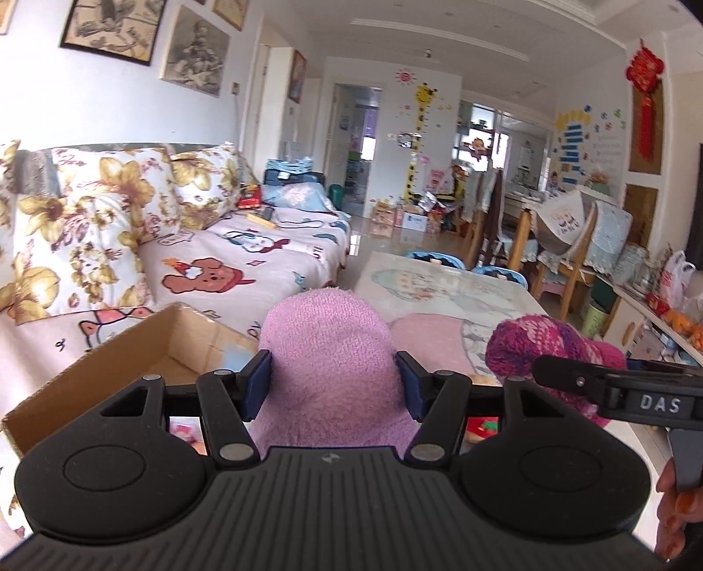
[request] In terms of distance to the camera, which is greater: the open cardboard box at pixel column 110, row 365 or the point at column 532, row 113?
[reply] point at column 532, row 113
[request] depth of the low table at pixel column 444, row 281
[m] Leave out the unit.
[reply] 0.865
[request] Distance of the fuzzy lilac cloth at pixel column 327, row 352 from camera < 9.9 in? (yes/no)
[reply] Yes.
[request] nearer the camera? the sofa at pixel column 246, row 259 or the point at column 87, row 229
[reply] point at column 87, row 229
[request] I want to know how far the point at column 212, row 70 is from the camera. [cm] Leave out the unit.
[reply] 142.3
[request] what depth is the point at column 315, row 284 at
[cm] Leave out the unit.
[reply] 108.2
